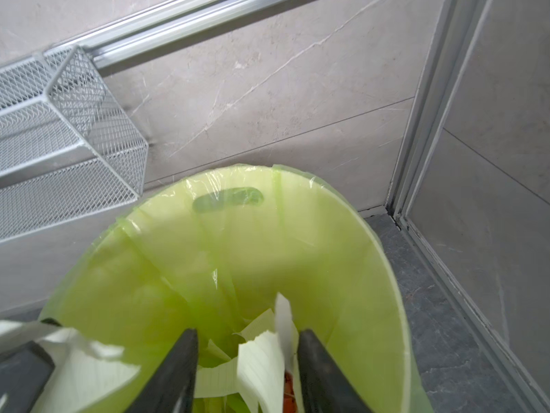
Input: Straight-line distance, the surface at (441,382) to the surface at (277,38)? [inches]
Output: About 19.1 inches, straight-line.
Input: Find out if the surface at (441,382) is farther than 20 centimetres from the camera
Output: Yes.
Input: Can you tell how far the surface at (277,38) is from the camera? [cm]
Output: I'd estimate 28.3 centimetres.
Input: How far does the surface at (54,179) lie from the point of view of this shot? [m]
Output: That's 0.322 metres.
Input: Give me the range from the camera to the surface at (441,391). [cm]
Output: 34.6 centimetres.
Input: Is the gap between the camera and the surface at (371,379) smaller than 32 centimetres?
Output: Yes.
